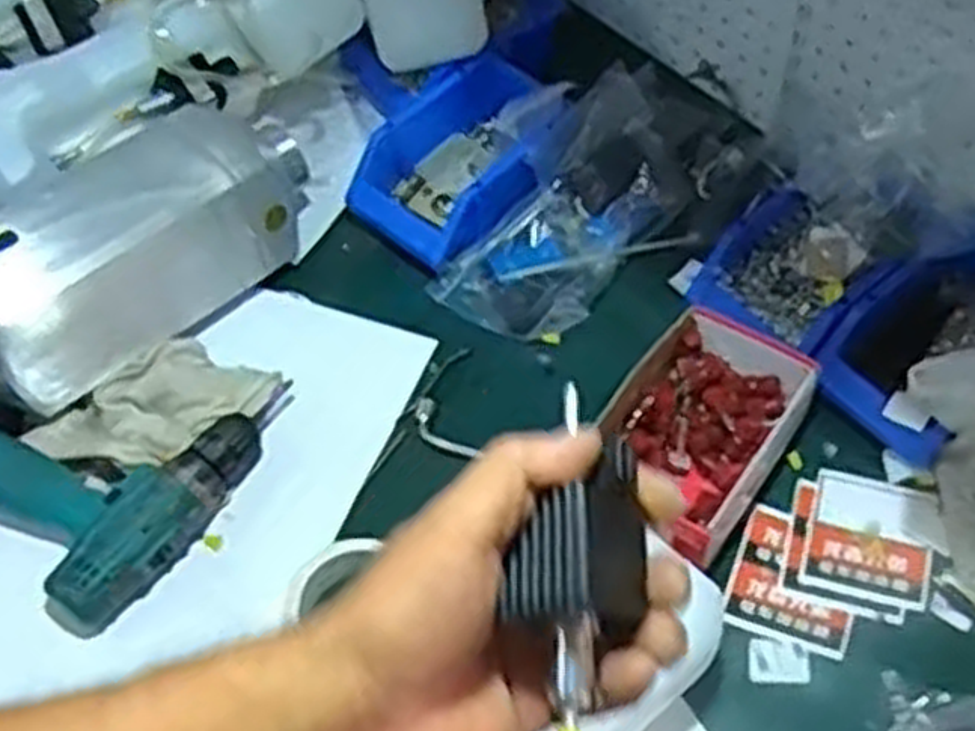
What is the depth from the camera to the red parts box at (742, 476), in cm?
86.2
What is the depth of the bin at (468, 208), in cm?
99.7
